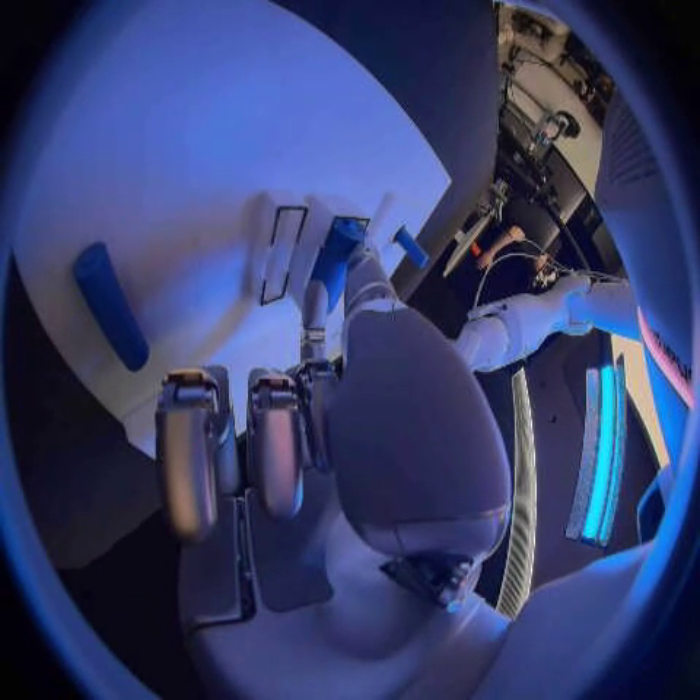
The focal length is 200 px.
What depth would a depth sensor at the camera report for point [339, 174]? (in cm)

10.3 centimeters

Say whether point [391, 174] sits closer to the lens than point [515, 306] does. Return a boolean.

true

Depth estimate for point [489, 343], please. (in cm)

30.5 centimeters

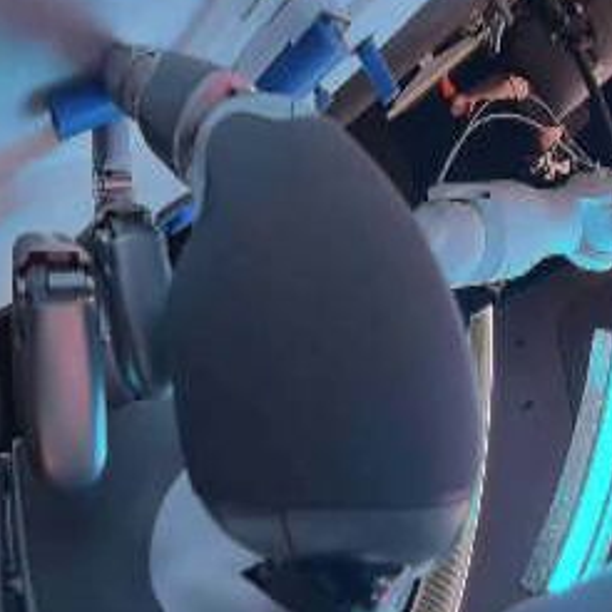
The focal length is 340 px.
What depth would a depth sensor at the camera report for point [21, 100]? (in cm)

6.9 centimeters

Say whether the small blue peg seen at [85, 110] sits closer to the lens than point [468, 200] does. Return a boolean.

true

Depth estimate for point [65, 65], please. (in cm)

7.2 centimeters

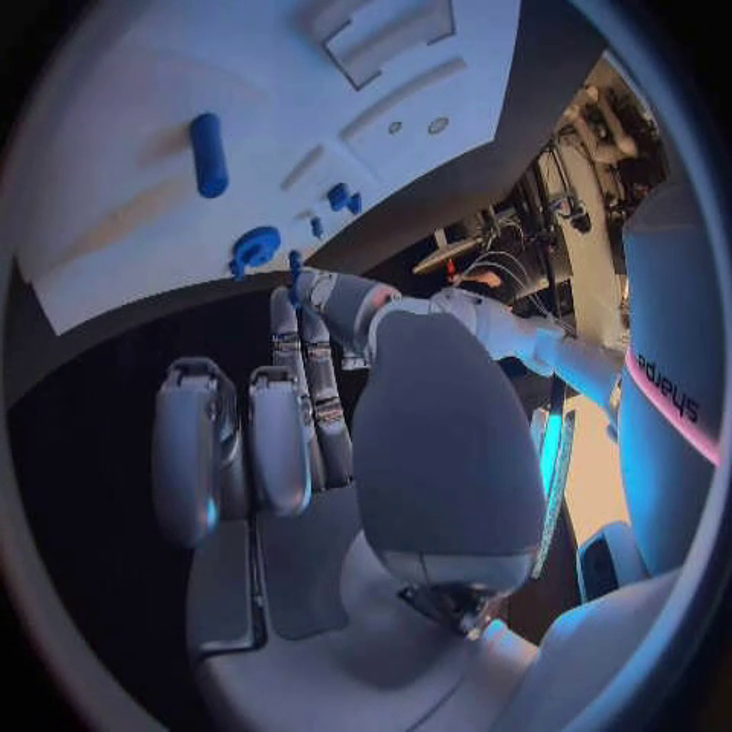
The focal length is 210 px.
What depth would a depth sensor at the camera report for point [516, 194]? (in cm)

45.5 centimeters

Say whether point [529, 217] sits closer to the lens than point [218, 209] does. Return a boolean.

false

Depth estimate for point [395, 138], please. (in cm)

14.4 centimeters

